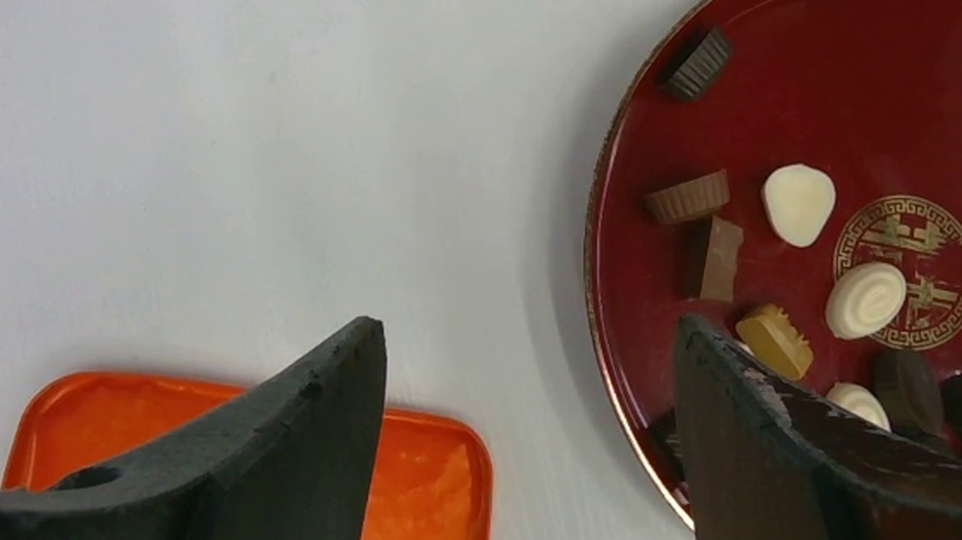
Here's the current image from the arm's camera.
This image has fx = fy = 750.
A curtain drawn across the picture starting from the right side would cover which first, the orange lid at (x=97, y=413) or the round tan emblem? The round tan emblem
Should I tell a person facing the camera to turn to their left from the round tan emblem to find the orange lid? No
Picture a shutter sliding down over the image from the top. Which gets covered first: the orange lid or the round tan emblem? The round tan emblem
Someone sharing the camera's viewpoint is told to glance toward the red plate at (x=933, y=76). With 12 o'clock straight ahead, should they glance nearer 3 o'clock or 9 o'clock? 3 o'clock
